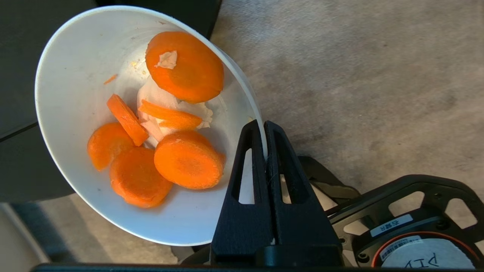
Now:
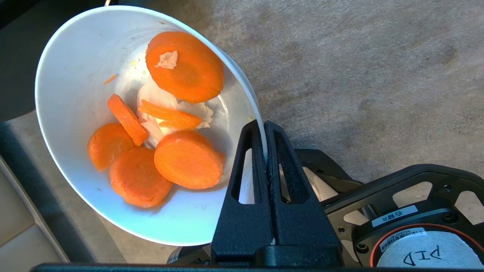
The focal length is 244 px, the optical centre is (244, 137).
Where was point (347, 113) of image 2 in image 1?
[358, 153]
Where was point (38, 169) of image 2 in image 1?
[43, 209]
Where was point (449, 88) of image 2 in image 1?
[451, 131]
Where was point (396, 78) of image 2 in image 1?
[403, 123]
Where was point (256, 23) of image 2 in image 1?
[273, 74]
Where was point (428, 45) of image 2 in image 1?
[432, 95]
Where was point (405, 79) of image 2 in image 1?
[411, 124]
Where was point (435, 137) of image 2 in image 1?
[438, 173]
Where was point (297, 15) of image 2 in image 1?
[313, 67]
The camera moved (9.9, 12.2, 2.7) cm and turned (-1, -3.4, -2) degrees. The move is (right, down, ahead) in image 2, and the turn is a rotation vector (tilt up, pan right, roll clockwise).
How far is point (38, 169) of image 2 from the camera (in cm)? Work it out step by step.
Same point in image 1: (43, 209)
Lens distortion: small
Without the rotation = (43, 209) rotated by (1, 3.4, 2) degrees = (65, 195)
Parallax in x = 65 − 38 = 27 px
Pixels from centre = 65 − 244 = -179 px
Depth = (focal length × move right − pixels from centre × move ahead) ÷ parallax = (244 × 9.9 − (-179) × 2.7) ÷ 27 = (2415.6 − (-483.3)) ÷ 27 = 2898.9 ÷ 27 = 107.4 cm
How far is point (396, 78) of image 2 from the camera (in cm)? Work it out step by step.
Same point in image 1: (403, 123)
Lens distortion: small
Without the rotation = (403, 123) rotated by (1, 3.4, 2) degrees = (425, 124)
Parallax in y = 124 − 78 = 46 px
Pixels from centre = 124 − 137 = -13 px
Depth = (focal length × move down − pixels from centre × move ahead) ÷ parallax = (244 × 12.2 − (-13) × 2.7) ÷ 46 = (2976.8 − (-35.1)) ÷ 46 = 3011.9 ÷ 46 = 65.5 cm
